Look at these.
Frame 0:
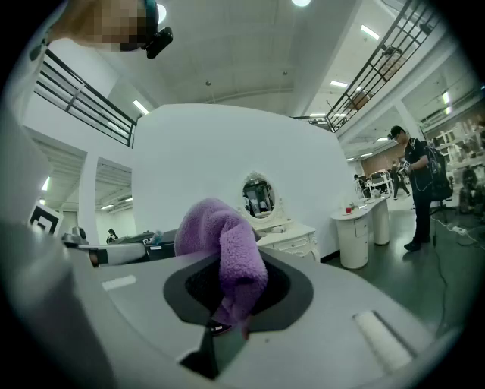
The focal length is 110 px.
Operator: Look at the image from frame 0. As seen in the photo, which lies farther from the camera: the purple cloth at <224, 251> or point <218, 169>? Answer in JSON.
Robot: {"result": "point <218, 169>"}
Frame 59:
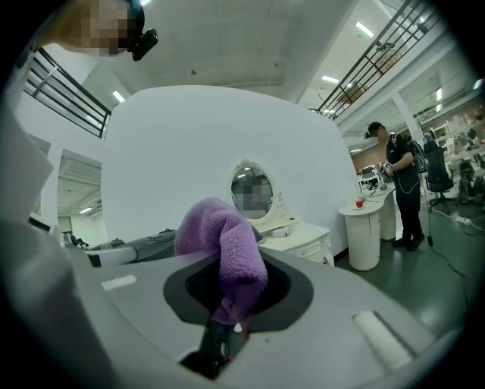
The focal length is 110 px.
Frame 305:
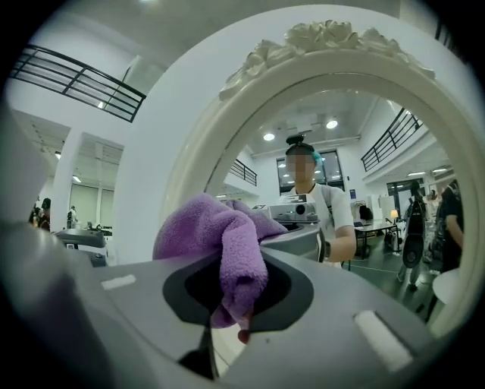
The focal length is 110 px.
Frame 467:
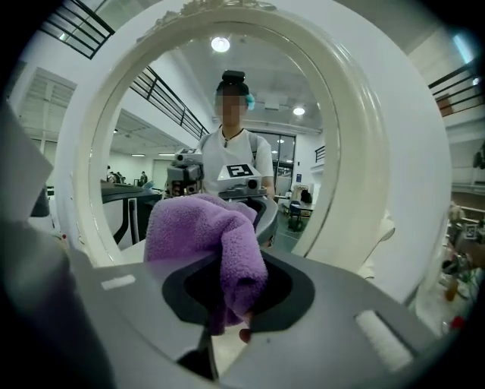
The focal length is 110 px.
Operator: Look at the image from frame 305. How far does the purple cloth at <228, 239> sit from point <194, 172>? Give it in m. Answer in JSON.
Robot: {"result_m": 0.09}
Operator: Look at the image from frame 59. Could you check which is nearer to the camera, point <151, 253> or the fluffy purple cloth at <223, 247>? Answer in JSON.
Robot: {"result": "fluffy purple cloth at <223, 247>"}
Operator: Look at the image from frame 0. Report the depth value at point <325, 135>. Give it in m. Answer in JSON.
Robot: {"result_m": 1.69}
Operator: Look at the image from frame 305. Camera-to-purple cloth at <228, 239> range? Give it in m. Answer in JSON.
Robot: {"result_m": 0.09}
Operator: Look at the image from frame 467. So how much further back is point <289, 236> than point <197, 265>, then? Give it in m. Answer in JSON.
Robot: {"result_m": 2.82}
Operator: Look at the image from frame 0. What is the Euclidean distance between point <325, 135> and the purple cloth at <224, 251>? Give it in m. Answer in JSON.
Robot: {"result_m": 2.46}
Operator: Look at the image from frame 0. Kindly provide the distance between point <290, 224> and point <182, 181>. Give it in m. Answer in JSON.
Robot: {"result_m": 1.66}
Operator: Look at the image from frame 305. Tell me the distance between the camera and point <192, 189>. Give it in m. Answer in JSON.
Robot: {"result_m": 0.13}
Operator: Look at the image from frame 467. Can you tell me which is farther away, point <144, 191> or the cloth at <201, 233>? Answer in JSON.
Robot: {"result": "point <144, 191>"}
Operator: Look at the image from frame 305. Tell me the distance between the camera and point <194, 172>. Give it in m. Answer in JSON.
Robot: {"result_m": 0.13}
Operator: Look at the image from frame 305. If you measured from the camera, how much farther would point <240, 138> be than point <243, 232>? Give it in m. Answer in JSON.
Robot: {"result_m": 0.05}
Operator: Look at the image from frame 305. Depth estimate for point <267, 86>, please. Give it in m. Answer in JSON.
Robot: {"result_m": 0.11}
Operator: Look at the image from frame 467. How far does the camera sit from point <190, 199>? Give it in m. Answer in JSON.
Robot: {"result_m": 0.10}
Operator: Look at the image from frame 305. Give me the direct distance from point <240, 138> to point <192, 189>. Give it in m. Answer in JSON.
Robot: {"result_m": 0.09}
